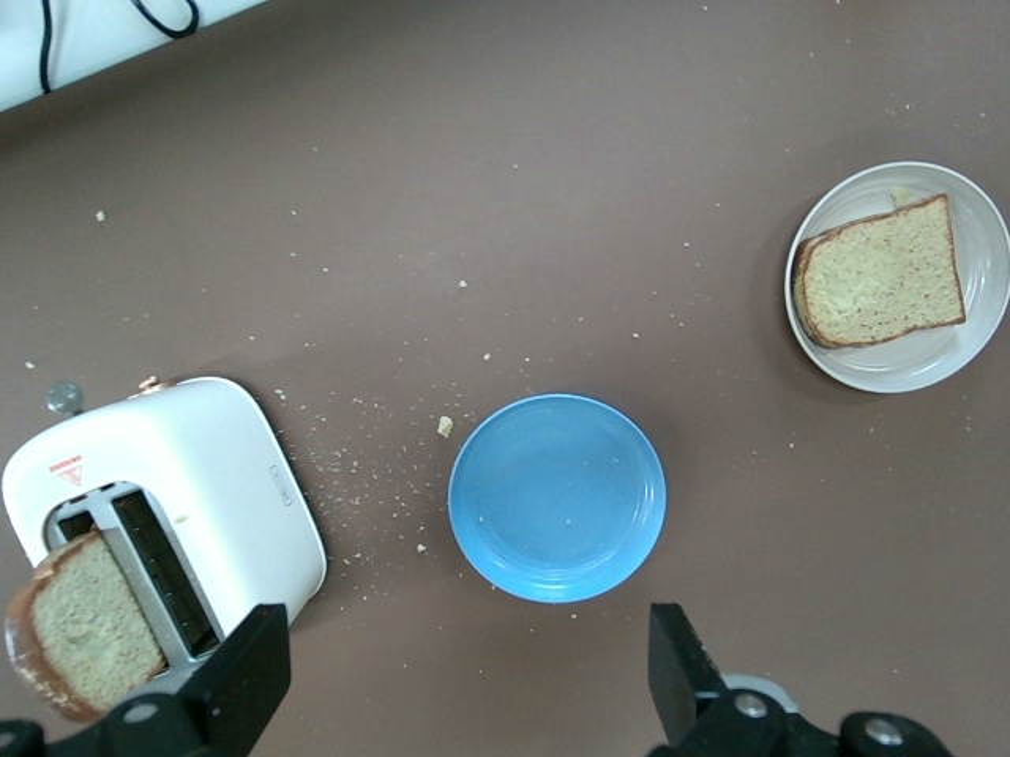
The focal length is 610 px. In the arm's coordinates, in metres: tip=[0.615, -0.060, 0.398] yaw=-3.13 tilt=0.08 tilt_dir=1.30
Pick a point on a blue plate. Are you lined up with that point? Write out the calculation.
Blue plate: pixel (556, 488)
Where the gripper would land: (509, 380)
Gap right in the picture: about 0.042 m
Gap up in the picture: about -0.100 m
Picture right, in the arm's axes = (cos(yaw), sin(yaw)) = (cos(-3.13), sin(-3.13)) = (-1.000, -0.012)
Picture up, in the arm's axes = (-sin(yaw), cos(yaw)) = (0.012, -1.000)
Move = gap right * picture right + gap up * picture up = 0.042 * (-1.000, -0.012) + (-0.100) * (0.012, -1.000) = (-0.043, 0.099) m
Goal = tip + move = (0.615, -0.060) + (-0.043, 0.099) = (0.572, 0.039) m
Length of the move = sqrt((-0.043)^2 + 0.099^2) = 0.108 m
Lined up (within 0.02 m)? 0.108 >= 0.02, so no
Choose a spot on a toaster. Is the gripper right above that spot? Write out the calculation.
Toaster: pixel (177, 469)
Where the gripper would land: (509, 380)
Gap right in the picture: about -0.223 m
Gap up in the picture: about -0.031 m
Picture right, in the arm's axes = (cos(yaw), sin(yaw)) = (cos(-3.13), sin(-3.13)) = (-1.000, -0.012)
Picture up, in the arm's axes = (-sin(yaw), cos(yaw)) = (0.012, -1.000)
Move = gap right * picture right + gap up * picture up = -0.223 * (-1.000, -0.012) + (-0.031) * (0.012, -1.000) = (0.223, 0.034) m
Goal = tip + move = (0.615, -0.060) + (0.223, 0.034) = (0.838, -0.026) m
Length of the move = sqrt(0.223^2 + 0.034^2) = 0.226 m
Lined up (within 0.02 m)? 0.226 >= 0.02, so no
